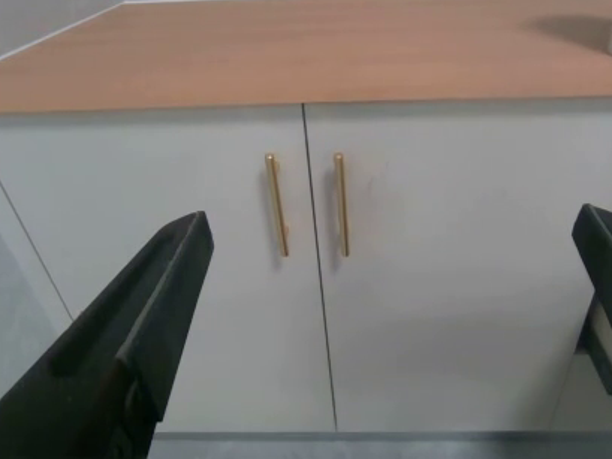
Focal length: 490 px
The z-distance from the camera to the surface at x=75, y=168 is 0.640m.
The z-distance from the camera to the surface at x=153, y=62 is 0.673m.
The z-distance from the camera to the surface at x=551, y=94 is 0.511m.
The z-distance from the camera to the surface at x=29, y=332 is 0.764m.
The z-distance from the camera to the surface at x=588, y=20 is 0.723m.
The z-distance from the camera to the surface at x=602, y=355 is 0.698m.
